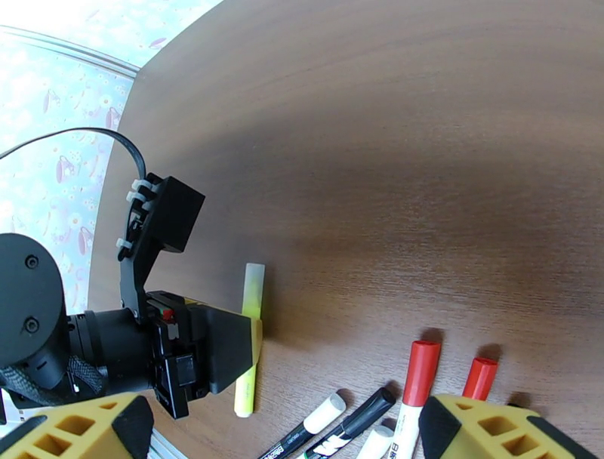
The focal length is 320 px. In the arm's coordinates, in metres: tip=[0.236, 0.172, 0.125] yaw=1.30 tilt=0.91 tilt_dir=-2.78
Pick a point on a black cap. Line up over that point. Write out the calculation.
Black cap: pixel (369, 404)
Where the gripper would land: (406, 364)
Error right in the picture ≈ -0.025 m
Error up in the picture ≈ -0.028 m
Picture right, in the arm's axes = (cos(yaw), sin(yaw)) = (cos(1.30), sin(1.30)) = (0.267, 0.964)
Picture up, in the arm's axes = (-sin(yaw), cos(yaw)) = (-0.964, 0.267)
Move = error right * picture right + error up * picture up = -0.025 * (0.267, 0.964) + (-0.028) * (-0.964, 0.267) = (0.020, -0.032) m
Target = tip + move = (0.236, 0.172) + (0.020, -0.032) = (0.256, 0.140) m
Length of the move = sqrt(0.020^2 + (-0.032)^2) = 0.038 m
Lined up before moving (within 0.02 m)? 0.038 >= 0.02, so no
